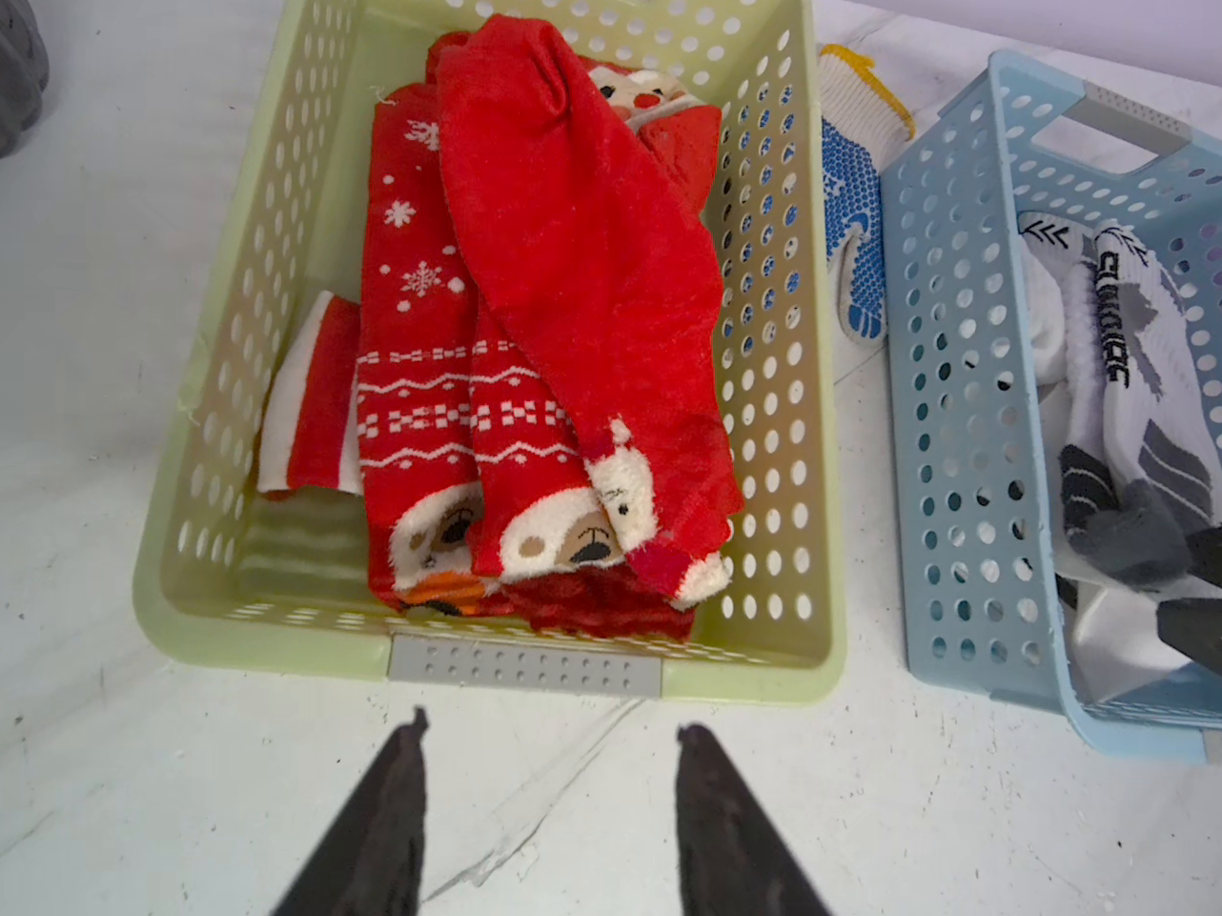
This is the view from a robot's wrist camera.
Can you confirm whether the red sock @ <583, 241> is narrower than 3 centimeters?
A) No
B) Yes
A
So if the red sock @ <583, 241> were to go to where the blue basket @ <984, 614> is, what's that move in the camera's left/right, up/down and forward/back?
A) 16.8 centimeters to the right, 13.9 centimeters up, 2.9 centimeters forward
B) 16.8 centimeters to the left, 13.9 centimeters up, 2.9 centimeters forward
C) 16.8 centimeters to the right, 13.9 centimeters down, 2.9 centimeters forward
D) 16.8 centimeters to the left, 13.9 centimeters down, 2.9 centimeters forward
C
